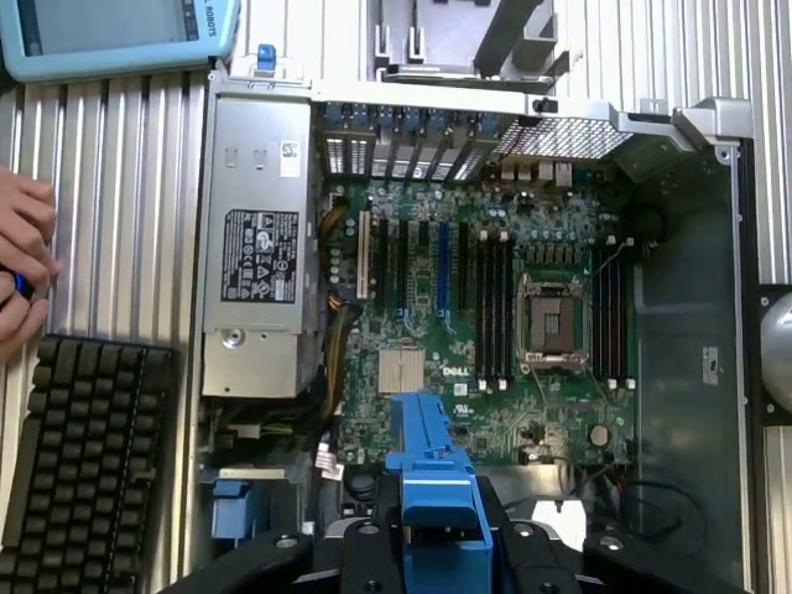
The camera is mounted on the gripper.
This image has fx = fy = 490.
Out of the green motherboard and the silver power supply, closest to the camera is the silver power supply.
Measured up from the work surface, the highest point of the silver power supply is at 17.2 centimetres.
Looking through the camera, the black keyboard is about 44.0 centimetres away.
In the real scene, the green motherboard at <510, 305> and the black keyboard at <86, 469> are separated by 43.1 centimetres, point to point.
